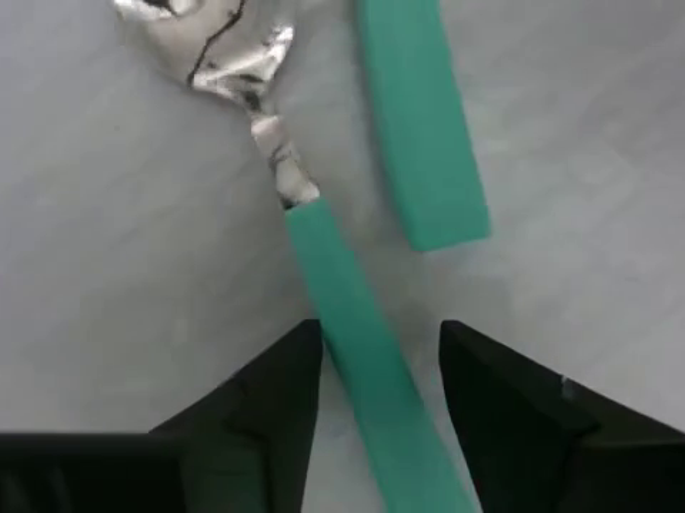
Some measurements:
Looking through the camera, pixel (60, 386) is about 0.102 m away.
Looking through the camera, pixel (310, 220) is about 0.098 m away.
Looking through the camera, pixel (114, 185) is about 0.100 m away.
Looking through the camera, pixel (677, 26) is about 0.111 m away.
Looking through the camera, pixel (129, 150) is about 0.099 m away.
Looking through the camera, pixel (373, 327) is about 0.100 m away.
